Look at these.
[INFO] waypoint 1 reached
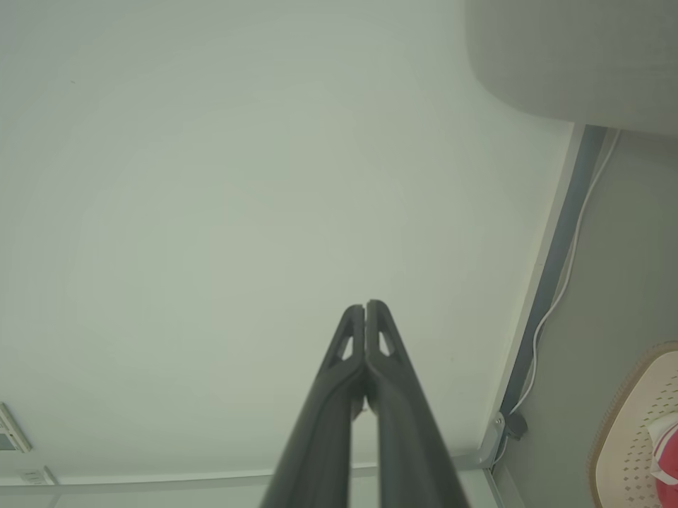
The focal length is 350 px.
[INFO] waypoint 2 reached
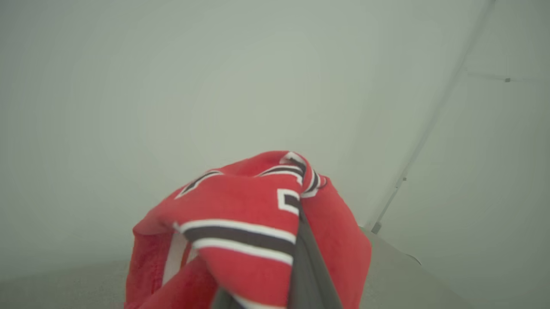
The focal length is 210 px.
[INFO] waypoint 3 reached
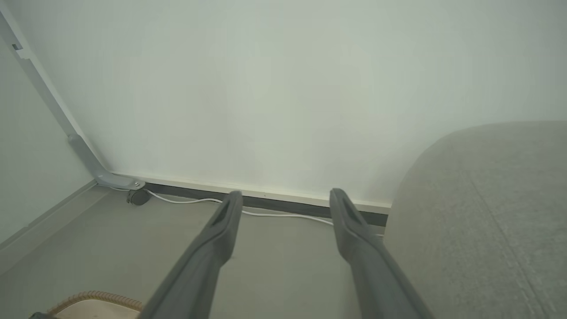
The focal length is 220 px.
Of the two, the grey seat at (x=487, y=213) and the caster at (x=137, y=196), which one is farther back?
the caster
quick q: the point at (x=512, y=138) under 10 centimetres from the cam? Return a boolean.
false
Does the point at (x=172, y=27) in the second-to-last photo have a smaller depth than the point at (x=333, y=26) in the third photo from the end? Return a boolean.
true
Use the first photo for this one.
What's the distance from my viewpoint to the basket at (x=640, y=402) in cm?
about 39.1 centimetres
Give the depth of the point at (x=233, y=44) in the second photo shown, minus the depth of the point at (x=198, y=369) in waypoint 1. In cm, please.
-41.4 centimetres
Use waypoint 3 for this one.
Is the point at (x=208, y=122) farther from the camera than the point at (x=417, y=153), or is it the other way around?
the point at (x=208, y=122)
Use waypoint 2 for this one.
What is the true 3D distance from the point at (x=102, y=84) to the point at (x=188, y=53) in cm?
about 14.5 centimetres
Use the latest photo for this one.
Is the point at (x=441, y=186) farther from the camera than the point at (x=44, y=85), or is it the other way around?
the point at (x=44, y=85)
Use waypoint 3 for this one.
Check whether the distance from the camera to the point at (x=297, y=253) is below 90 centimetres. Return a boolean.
true
